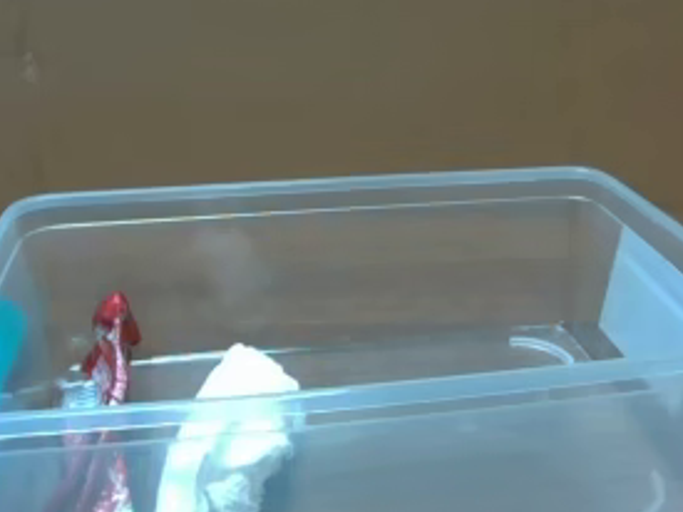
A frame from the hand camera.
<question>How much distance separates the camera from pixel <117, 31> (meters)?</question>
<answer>Roughly 0.569 m.</answer>
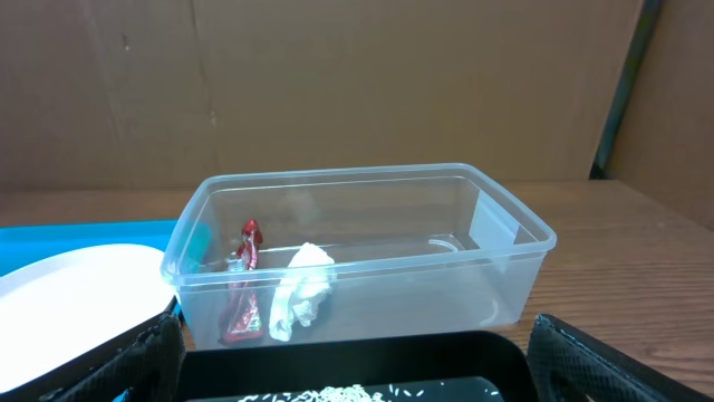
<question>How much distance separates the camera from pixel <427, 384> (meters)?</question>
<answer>Roughly 0.282 m.</answer>
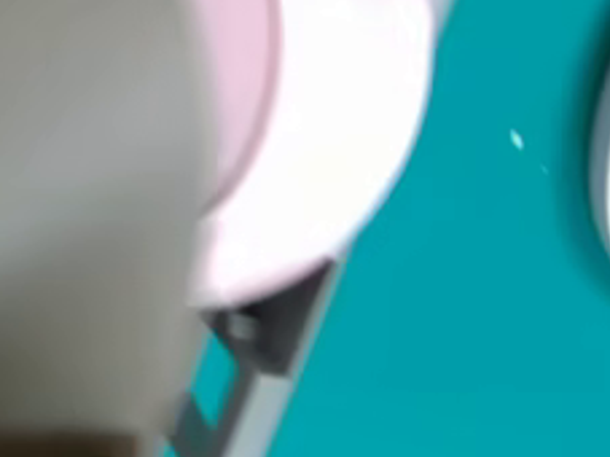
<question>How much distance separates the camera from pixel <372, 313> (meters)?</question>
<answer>Roughly 0.328 m.</answer>
